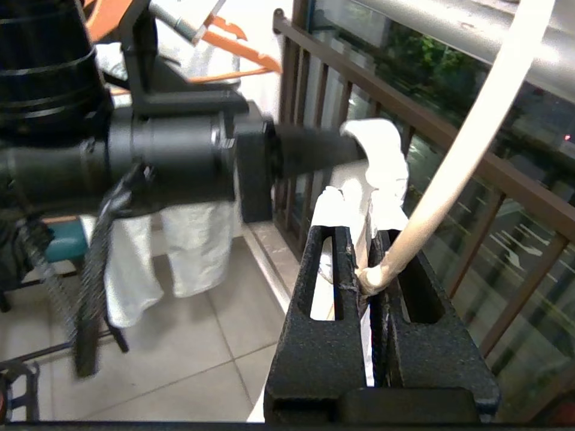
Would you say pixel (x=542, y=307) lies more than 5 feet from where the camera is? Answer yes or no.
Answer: no
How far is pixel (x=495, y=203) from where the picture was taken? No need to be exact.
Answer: 2 feet
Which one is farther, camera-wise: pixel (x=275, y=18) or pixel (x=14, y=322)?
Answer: pixel (x=14, y=322)
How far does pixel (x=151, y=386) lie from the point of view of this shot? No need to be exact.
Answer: 5 feet
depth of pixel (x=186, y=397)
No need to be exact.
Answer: 5 feet
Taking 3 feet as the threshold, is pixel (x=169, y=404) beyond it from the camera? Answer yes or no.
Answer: yes
